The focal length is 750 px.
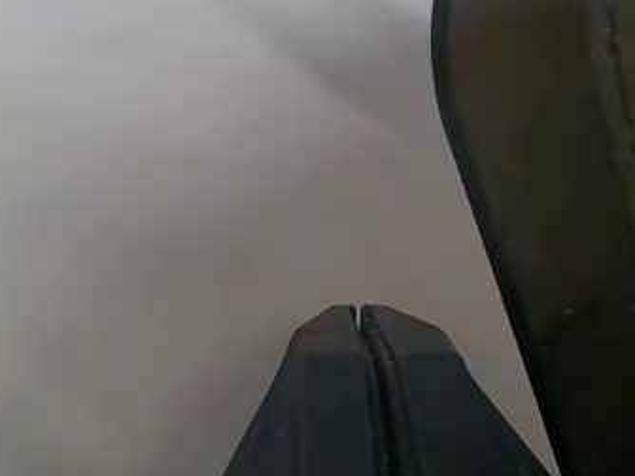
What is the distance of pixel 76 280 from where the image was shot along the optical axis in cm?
10.8

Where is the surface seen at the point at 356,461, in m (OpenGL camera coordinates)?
(0.003, -0.019, -0.063)

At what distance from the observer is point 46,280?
0.107m

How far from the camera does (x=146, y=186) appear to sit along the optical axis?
0.124 m

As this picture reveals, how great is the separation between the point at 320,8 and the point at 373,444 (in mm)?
126

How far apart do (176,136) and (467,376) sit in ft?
0.262

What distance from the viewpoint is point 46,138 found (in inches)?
4.98

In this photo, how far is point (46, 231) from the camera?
11.3 cm

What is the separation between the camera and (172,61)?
0.148 meters

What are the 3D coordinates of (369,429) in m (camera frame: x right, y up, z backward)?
(0.005, -0.017, -0.066)

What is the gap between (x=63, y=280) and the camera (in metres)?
0.108

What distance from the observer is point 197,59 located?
0.150 metres

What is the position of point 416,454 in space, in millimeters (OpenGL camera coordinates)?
(9, -19, -64)

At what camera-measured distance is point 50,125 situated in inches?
5.08
